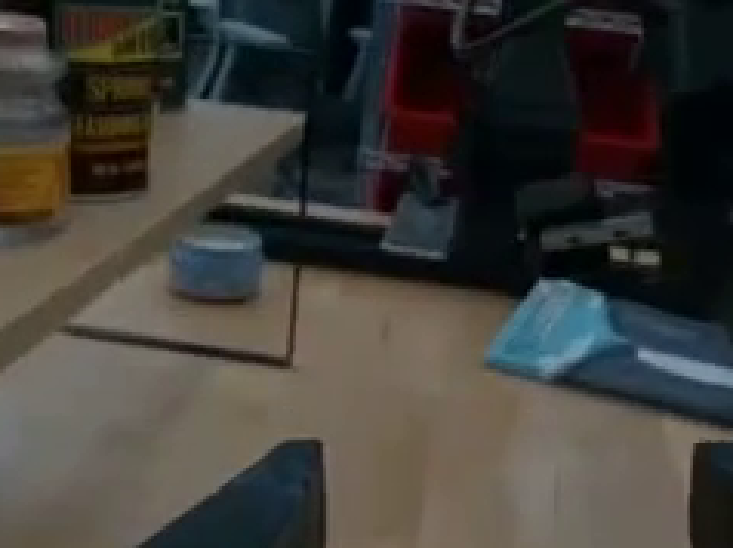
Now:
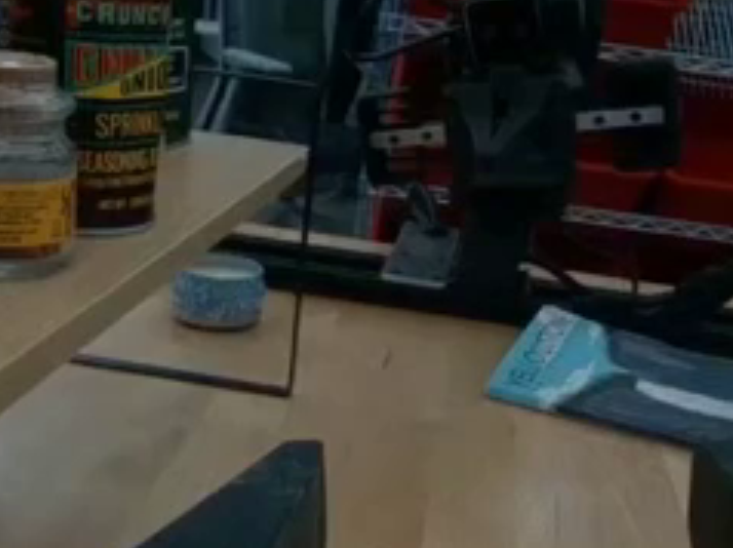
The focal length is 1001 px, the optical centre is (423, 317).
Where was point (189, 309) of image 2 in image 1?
[185, 280]
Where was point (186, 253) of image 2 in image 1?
[180, 222]
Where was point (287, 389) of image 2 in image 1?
[286, 360]
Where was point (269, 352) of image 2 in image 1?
[267, 323]
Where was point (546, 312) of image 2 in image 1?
[545, 282]
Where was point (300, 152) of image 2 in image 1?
[296, 120]
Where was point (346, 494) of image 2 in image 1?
[346, 463]
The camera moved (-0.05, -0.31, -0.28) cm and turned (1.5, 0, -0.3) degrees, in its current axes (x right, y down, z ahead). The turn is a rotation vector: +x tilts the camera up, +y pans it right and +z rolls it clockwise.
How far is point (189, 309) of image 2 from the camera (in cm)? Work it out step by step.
Match in image 1: (185, 280)
Lens distortion: small
Corrected for the turn = (185, 280) rotated by (-1.5, 0, 0.3) degrees = (185, 305)
Disparity in x = 185 - 189 = -4 px, too small to triangulate
Depth by eye ≈ 66.6 cm
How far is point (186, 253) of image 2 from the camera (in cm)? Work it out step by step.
Match in image 1: (180, 222)
Lens distortion: small
Corrected for the turn = (180, 222) rotated by (-1.5, 0, 0.3) degrees = (181, 247)
Disparity in y = 247 - 253 = -6 px, too small to triangulate
Depth by eye ≈ 34.5 cm
